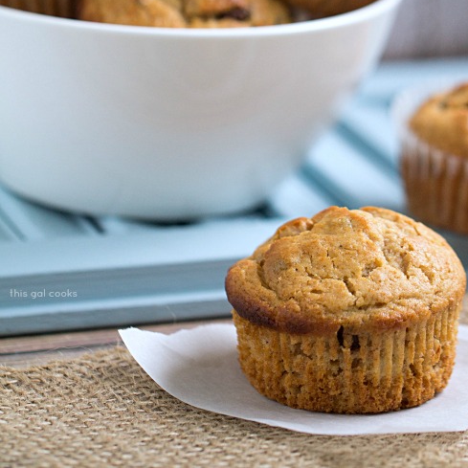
Input: For my lab report, what is the width of the muffin at <348, 312>? No need to be exact.
Output: 7cm
Input: What's the z-distance of the white parchment paper square from the camera? No need to be exact.
Output: 43cm
